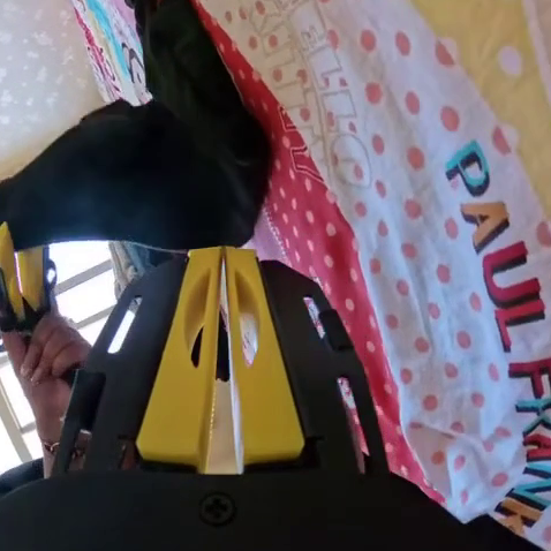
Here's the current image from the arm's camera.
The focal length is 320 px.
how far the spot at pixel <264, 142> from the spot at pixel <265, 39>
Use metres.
0.062 m

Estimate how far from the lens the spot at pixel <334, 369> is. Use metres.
0.079 m

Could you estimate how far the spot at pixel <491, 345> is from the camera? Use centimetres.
9.6 cm

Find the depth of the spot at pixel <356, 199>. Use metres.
0.137 m

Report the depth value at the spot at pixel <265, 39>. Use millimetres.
132 mm

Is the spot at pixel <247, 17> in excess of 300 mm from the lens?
No

